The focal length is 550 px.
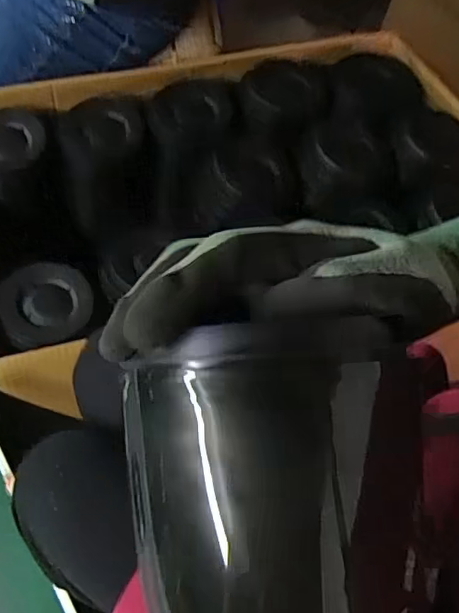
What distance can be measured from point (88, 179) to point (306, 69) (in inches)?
14.21

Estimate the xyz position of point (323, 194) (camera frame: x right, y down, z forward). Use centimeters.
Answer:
(12.7, -15.2, 82.8)

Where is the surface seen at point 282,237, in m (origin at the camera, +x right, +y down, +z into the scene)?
(0.021, -0.027, 0.238)

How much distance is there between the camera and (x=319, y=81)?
0.874 m

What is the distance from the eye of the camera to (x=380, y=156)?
84.0cm

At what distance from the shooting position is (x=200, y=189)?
2.613 ft

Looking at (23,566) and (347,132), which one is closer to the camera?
(23,566)

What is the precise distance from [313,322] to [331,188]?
65.1 cm

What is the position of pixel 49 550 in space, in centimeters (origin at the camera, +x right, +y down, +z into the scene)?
(-15.3, 20.8, 42.6)

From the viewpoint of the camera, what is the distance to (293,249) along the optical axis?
0.235 m

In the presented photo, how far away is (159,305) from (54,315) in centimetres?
45.6

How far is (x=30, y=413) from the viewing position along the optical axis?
592mm

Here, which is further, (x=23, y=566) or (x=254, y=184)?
(x=254, y=184)

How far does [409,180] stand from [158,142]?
0.355m

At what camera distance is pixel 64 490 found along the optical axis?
17.88 inches

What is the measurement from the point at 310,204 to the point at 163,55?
0.423 meters

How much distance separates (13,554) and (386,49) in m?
0.866

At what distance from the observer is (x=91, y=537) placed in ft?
1.444

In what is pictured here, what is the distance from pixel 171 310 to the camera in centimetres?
20.5

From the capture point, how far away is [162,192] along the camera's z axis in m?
0.784
